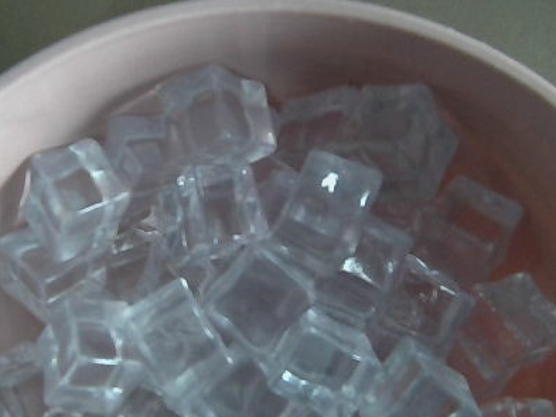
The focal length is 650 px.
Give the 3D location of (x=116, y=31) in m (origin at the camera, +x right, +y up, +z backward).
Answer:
(-0.033, 0.036, -0.132)

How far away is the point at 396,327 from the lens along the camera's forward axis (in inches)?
7.28

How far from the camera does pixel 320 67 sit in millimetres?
168

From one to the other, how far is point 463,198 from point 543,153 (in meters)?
0.034

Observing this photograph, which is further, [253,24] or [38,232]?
[38,232]

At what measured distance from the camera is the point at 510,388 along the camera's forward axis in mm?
193

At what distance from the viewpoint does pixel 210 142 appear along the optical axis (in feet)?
0.573

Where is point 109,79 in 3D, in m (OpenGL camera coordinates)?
(-0.040, 0.031, -0.156)

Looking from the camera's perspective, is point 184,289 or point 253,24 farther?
point 184,289

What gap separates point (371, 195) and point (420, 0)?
0.093m

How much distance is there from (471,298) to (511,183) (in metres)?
0.035

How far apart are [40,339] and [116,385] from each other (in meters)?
0.027

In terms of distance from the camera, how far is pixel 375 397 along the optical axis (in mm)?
180

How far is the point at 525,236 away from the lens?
18.8 centimetres

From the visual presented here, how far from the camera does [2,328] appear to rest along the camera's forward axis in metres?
0.193

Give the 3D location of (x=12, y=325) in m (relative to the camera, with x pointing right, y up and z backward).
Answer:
(-0.080, -0.036, -0.195)

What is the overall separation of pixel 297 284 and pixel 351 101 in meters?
0.051

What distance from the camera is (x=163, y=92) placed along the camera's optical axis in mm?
171

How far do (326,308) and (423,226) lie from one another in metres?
0.036

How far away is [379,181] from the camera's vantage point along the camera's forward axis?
17.6 cm
